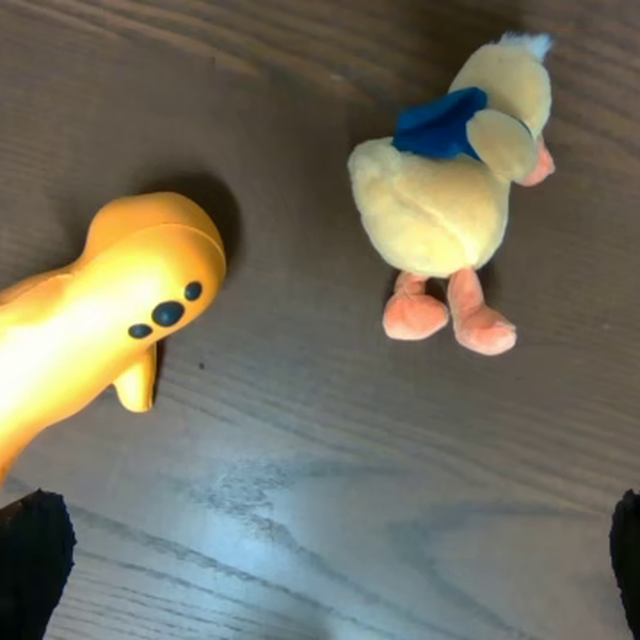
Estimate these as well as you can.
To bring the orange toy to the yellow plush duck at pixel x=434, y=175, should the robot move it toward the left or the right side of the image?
right
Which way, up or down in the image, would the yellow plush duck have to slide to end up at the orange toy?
down
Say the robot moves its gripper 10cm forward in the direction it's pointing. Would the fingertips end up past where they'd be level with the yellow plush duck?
no
